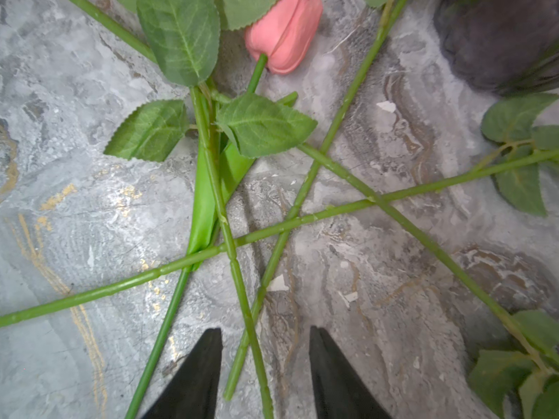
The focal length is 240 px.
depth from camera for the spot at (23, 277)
Depth: 5.1 in.
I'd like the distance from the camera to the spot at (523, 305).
Around 6.7 in.
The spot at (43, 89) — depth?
Approximately 5.3 in.
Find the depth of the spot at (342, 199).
Its depth is about 6.1 in.
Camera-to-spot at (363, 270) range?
About 6.1 in.
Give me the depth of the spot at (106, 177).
Close to 5.4 in.
